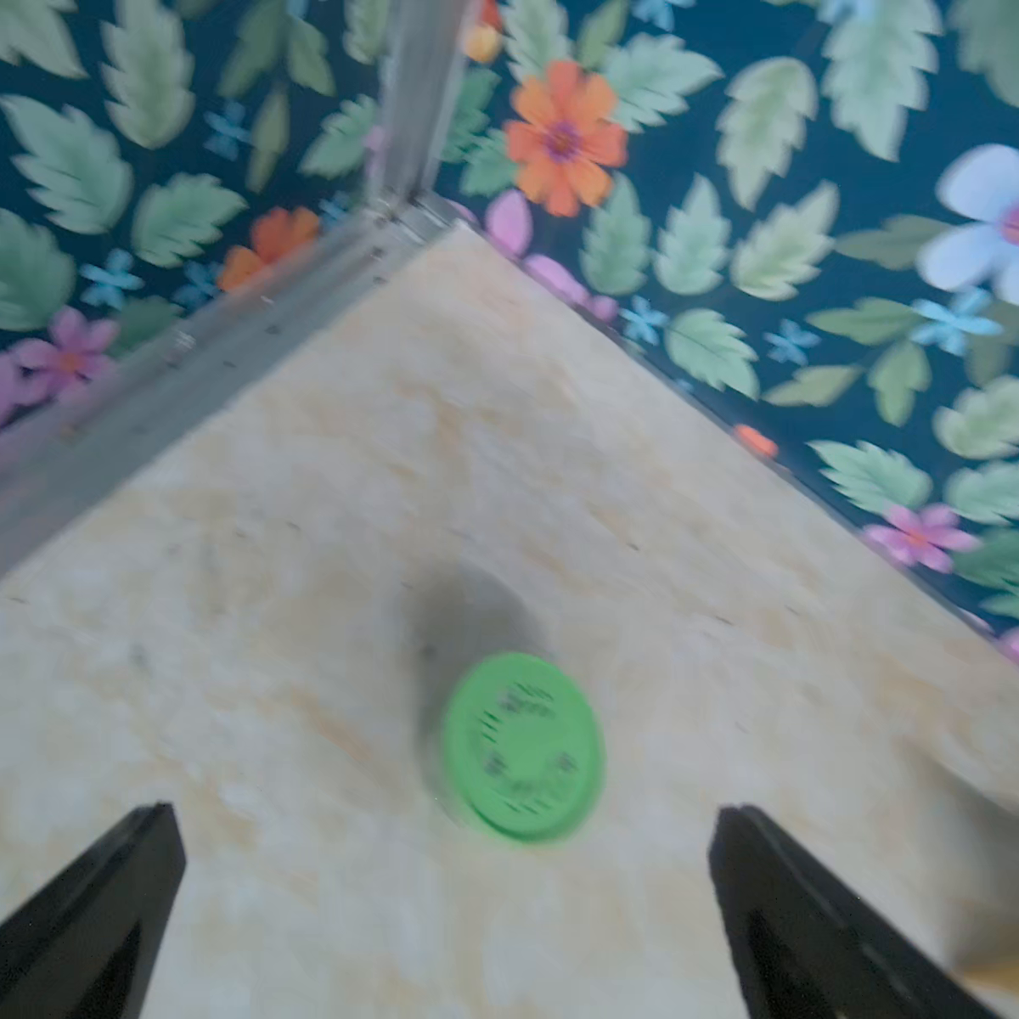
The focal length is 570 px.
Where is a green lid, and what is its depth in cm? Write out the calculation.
Location: (523, 745)
Opposite edges: (450, 699), (597, 797)
Span in the image = sqrt((597 - 450)^2 + (797 - 699)^2) = 177 px
Real span: about 6.8 cm
Depth = focal length * real span / span in the image = 570 * 6.8 / 177 = 21.9 cm
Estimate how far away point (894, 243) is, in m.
0.33
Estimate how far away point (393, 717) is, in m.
0.27
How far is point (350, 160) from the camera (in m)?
0.40
